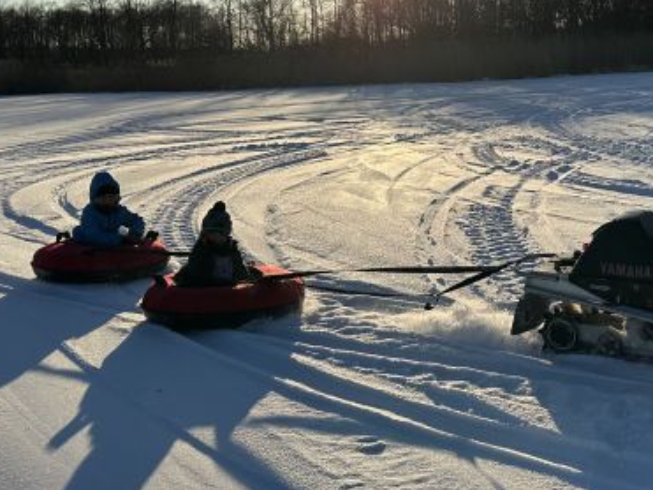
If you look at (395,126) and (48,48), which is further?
(48,48)

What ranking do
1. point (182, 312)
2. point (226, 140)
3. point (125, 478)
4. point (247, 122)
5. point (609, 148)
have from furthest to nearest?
1. point (247, 122)
2. point (226, 140)
3. point (609, 148)
4. point (182, 312)
5. point (125, 478)

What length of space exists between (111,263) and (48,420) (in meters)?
2.70

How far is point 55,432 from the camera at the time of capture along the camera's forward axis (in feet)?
14.6

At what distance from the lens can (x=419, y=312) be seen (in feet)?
19.3

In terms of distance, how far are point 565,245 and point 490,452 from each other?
404cm

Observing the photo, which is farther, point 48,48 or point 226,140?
point 48,48

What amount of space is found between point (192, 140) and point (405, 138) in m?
4.24

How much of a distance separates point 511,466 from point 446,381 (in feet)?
3.23

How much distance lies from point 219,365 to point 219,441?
3.39 ft

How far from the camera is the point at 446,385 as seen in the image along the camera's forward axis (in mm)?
4619

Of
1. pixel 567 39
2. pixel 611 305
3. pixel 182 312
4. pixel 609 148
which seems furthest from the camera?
pixel 567 39

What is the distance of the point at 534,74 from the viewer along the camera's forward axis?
3194 cm

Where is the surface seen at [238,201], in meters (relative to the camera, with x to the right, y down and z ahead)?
(-1.01, -0.51, 10.73)

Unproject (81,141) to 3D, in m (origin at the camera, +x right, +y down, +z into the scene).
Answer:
(-4.79, -2.04, 18.37)

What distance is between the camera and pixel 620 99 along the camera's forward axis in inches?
818

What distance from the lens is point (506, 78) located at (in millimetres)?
31875

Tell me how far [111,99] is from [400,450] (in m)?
30.6

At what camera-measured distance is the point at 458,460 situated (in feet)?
12.5

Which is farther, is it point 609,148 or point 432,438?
point 609,148

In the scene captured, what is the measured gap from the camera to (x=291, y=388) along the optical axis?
4764mm

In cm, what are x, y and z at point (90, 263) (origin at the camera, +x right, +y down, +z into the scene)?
(-180, 14, 718)

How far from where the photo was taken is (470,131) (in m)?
16.9
